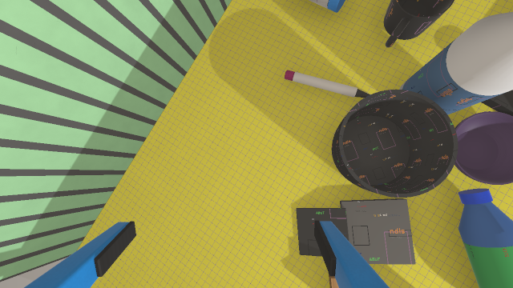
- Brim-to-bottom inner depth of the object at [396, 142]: 9.2 centimetres
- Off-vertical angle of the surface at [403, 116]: 3°
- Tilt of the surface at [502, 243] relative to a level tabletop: 12°
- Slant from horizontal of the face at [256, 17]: 0°
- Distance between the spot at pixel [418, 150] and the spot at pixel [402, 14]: 18.3 centimetres
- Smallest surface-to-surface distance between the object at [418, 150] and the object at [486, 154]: 2.8 centimetres
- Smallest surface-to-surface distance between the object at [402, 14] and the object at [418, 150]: 8.6 centimetres
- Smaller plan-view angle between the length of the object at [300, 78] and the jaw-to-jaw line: 20°
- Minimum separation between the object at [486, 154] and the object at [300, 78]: 10.2 centimetres
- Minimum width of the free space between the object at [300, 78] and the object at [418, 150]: 2.0 centimetres
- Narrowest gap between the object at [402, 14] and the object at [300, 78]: 6.7 centimetres
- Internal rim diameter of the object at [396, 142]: 11.1 centimetres
